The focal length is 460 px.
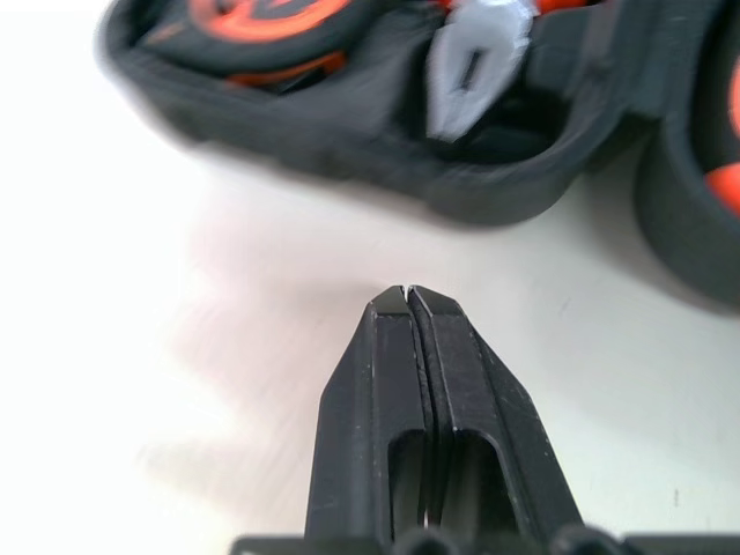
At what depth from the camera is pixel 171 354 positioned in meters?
0.115

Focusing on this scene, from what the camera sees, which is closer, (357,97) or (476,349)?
(476,349)

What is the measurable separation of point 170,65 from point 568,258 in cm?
11.7

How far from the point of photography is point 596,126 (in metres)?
0.098

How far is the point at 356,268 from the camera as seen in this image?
0.385ft

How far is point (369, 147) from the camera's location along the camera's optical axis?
0.104m

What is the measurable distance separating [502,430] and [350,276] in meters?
0.065

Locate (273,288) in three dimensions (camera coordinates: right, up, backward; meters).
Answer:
(-0.024, -0.002, -0.117)

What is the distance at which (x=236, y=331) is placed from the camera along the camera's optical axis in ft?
0.375

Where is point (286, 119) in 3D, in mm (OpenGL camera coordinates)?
(-20, 39, -110)

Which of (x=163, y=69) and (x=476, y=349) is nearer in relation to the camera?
(x=476, y=349)

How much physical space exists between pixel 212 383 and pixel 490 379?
72 mm

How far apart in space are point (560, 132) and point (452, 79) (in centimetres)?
2.9

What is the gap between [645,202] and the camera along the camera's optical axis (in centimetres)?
10.9

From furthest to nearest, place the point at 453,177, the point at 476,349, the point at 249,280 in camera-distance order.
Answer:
1. the point at 249,280
2. the point at 453,177
3. the point at 476,349

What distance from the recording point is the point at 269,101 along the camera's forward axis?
4.51 inches

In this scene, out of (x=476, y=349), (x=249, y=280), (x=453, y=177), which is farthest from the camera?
(x=249, y=280)

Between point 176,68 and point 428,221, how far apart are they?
0.080m

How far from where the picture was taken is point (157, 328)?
11.8 centimetres

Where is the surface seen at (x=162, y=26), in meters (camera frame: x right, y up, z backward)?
(-0.059, 0.073, -0.128)

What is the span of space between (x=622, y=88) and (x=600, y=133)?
14 mm

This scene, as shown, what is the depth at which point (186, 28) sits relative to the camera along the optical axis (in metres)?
0.125
